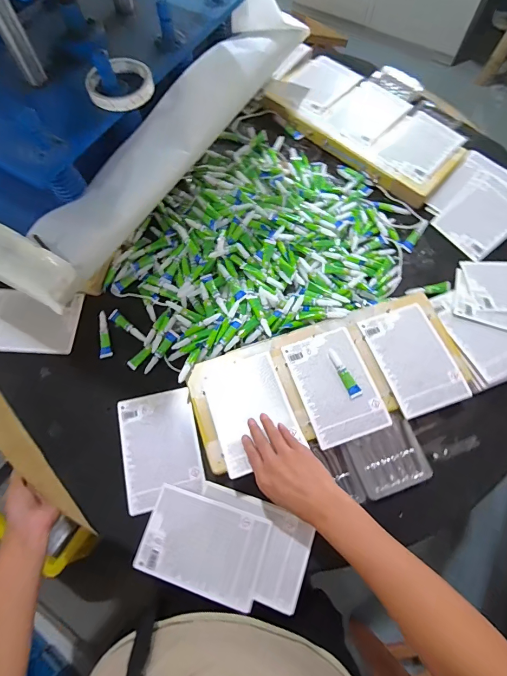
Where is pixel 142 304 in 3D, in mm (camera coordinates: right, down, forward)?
(-196, -60, 648)

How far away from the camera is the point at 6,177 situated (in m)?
0.591

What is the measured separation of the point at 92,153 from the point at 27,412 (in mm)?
414

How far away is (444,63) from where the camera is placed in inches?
82.04

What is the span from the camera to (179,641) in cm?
41.3

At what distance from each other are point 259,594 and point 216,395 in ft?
0.887

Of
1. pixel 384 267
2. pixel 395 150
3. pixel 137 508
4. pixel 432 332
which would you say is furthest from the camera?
pixel 395 150

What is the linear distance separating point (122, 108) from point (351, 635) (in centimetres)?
138.9

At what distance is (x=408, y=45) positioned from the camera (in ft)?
7.251

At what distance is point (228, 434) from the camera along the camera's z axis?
52.8cm

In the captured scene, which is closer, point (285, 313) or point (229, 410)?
point (229, 410)

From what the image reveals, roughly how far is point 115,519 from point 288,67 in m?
1.101

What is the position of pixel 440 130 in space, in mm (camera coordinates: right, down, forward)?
(393, -436, 768)

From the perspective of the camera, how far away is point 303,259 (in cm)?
65.8

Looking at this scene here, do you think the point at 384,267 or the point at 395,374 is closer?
the point at 395,374

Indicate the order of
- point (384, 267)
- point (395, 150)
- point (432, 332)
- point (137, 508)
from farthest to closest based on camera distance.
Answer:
1. point (395, 150)
2. point (384, 267)
3. point (432, 332)
4. point (137, 508)

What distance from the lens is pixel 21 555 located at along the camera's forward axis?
1.481ft

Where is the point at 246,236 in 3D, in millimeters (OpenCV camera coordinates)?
(-13, -183, 664)

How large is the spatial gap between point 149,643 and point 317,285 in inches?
21.77

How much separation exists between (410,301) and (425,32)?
7.387 ft

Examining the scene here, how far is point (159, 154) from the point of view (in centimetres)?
56.7

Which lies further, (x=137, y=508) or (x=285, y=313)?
(x=285, y=313)

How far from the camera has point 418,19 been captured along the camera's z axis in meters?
1.995
